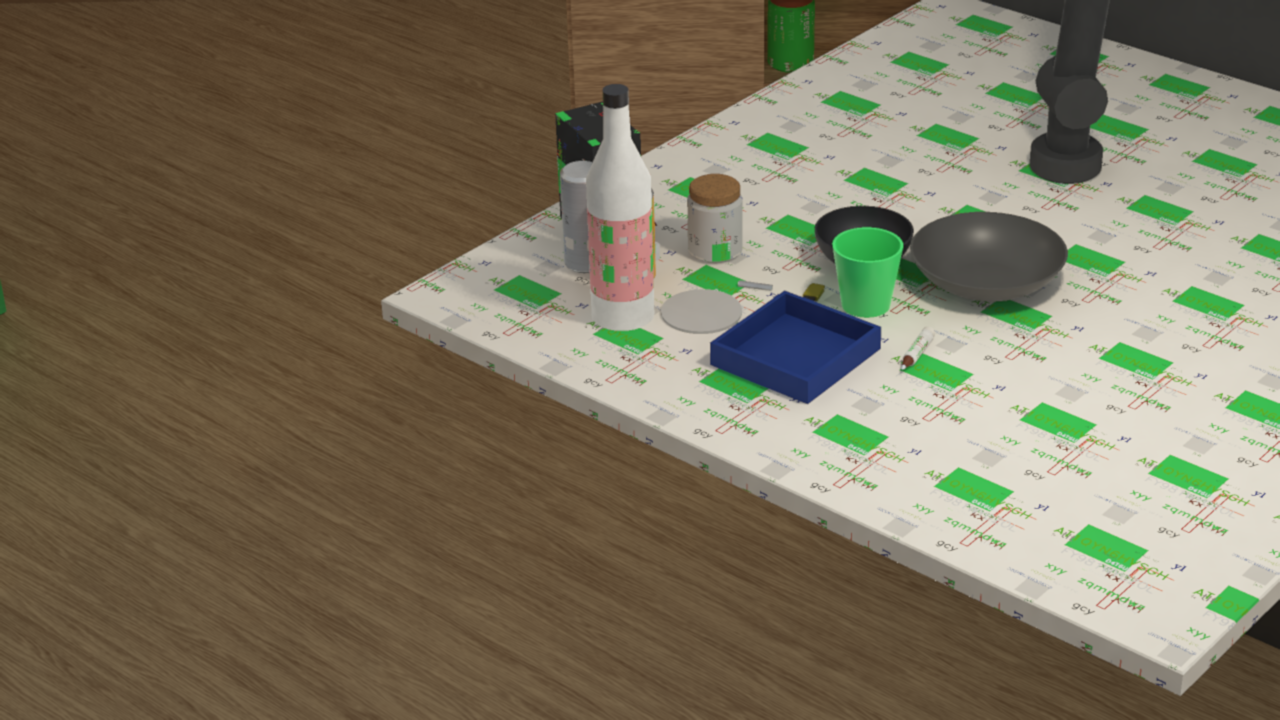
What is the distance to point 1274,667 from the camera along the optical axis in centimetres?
376.1

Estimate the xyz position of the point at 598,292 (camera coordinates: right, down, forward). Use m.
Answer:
(-0.049, -0.080, 2.852)

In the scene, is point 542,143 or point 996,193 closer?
point 996,193

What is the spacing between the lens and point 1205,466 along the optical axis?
2600 mm

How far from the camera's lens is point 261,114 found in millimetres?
5494

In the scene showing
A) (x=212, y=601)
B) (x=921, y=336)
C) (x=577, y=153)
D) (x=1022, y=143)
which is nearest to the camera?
(x=921, y=336)

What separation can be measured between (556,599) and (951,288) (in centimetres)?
129.5

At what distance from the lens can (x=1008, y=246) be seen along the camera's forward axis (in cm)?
298.4

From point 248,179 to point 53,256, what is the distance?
0.483m

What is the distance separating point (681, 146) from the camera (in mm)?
3266

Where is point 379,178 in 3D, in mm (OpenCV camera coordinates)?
(-568, -396, 5216)

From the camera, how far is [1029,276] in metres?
2.940

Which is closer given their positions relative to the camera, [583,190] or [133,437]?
[583,190]

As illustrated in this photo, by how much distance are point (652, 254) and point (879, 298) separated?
27.7cm

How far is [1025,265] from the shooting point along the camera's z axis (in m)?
2.959

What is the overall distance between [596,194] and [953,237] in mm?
492

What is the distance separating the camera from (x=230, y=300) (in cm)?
479.3

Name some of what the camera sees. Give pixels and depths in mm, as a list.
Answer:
- cup (867, 270): 2830 mm
- bowl (988, 255): 2984 mm
